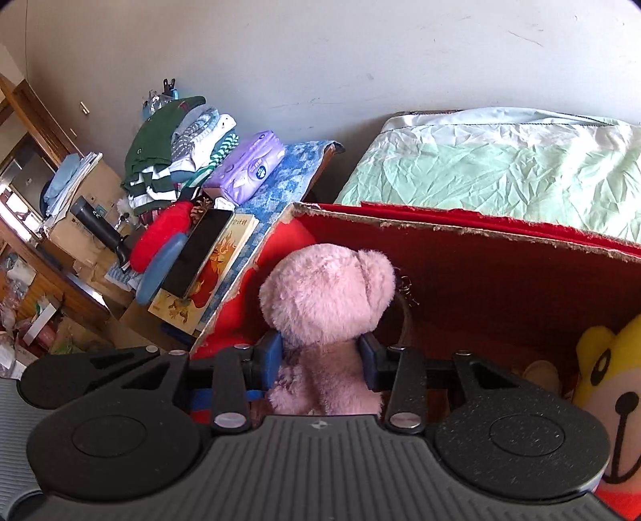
Question: Find out if the spot at <345, 424> is farther than 4 cm from the camera
Answer: Yes

Question: Find out if the spot at <347, 235> is farther than 30 cm from the camera
Answer: No

Question: Find out if the spot at <316, 473> is farther than 8 cm from the camera
Answer: No

Question: Find out if the spot at <569, 279> is farther than 5 cm from the camera
Answer: Yes

Question: Find out if the spot at <558, 282> is farther than 7 cm from the camera
Answer: Yes

